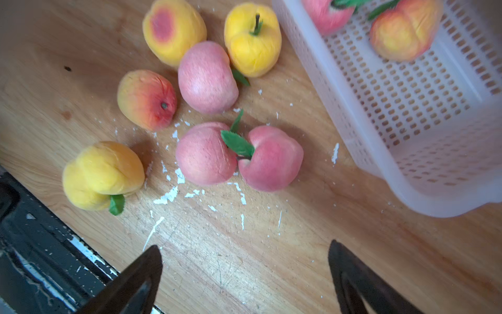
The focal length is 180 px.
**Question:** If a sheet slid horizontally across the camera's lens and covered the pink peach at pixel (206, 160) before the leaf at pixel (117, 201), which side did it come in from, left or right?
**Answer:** right

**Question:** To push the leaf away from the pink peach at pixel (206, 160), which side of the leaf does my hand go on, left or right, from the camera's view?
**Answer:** right

